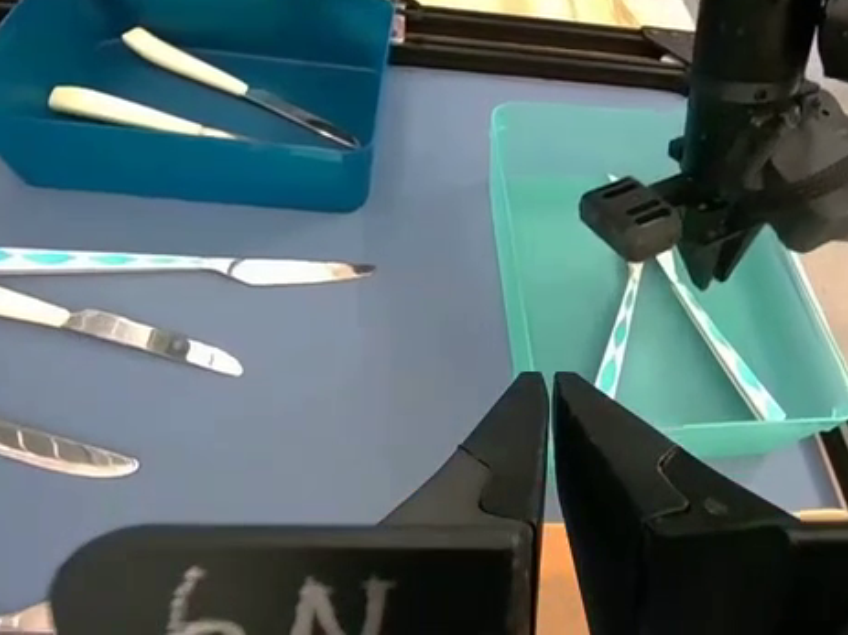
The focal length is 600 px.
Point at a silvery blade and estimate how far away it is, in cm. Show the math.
Position in the image: (101, 324)
Edges: (71, 316), (240, 365)
Span in the image = sqrt((240 - 71)^2 + (365 - 316)^2) = 176 px
Actual span: about 10.6 cm
Depth = focal length * actual span / span in the image = 600 * 10.6 / 176 = 36.1 cm
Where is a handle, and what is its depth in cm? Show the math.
Position in the image: (154, 50)
Edges: (125, 33), (240, 95)
Span in the image = sqrt((240 - 125)^2 + (95 - 33)^2) = 131 px
Actual span: about 10.6 cm
Depth = focal length * actual span / span in the image = 600 * 10.6 / 131 = 48.5 cm
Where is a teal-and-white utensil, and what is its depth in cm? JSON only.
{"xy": [13, 260], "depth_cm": 37.0}
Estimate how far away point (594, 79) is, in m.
0.572
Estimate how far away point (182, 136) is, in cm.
36.7
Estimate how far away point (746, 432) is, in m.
0.343
